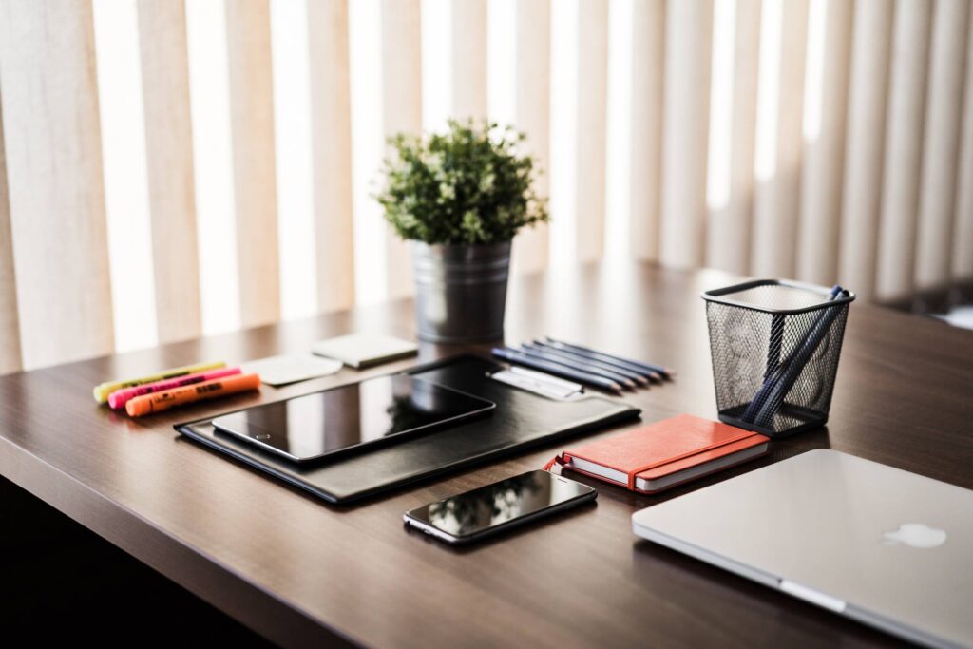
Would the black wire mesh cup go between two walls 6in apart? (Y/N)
Y
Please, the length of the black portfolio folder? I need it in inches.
13.0
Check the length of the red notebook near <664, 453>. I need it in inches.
6.2
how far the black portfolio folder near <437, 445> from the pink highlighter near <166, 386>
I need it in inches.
9.6
